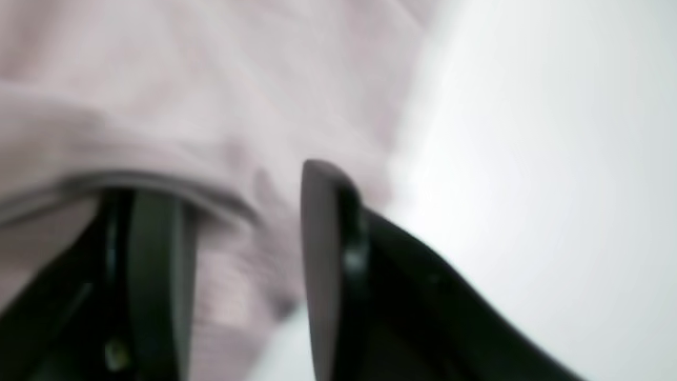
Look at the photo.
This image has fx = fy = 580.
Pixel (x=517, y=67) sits 0.283 meters from the camera.
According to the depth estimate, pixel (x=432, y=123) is 0.252 meters from the camera.
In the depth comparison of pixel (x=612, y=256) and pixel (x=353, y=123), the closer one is pixel (x=353, y=123).
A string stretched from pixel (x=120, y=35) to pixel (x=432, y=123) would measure 0.131 meters.
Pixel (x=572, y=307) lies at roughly 0.271 meters from the camera.
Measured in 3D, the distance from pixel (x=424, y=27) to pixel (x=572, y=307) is 0.138 meters.
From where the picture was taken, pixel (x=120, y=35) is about 0.185 meters away.
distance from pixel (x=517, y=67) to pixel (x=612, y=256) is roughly 0.097 meters
